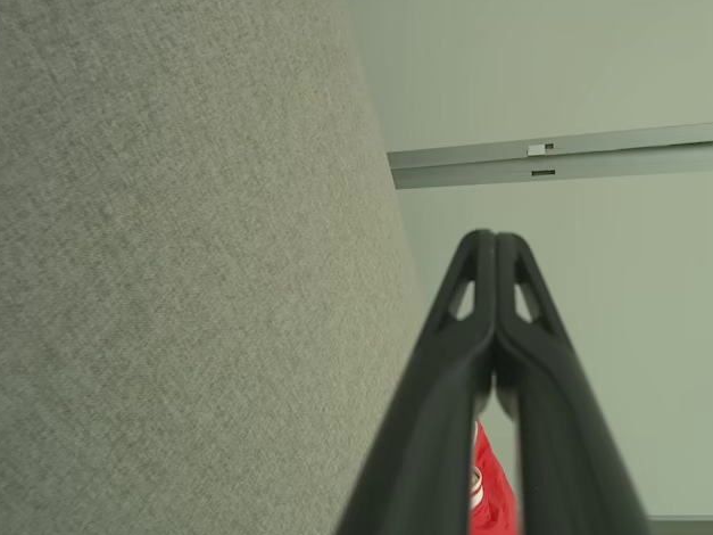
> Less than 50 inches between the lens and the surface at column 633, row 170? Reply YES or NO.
YES
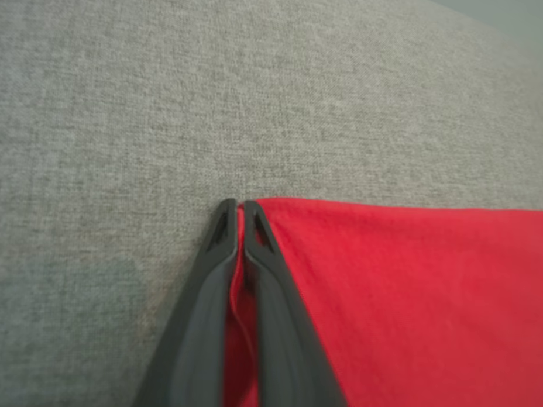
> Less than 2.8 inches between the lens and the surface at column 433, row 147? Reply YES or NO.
NO
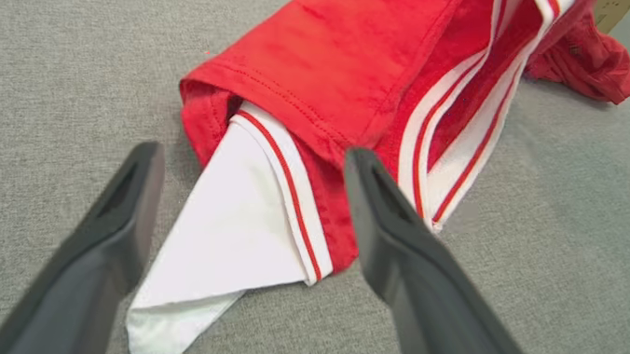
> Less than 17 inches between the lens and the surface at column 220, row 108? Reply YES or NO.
YES
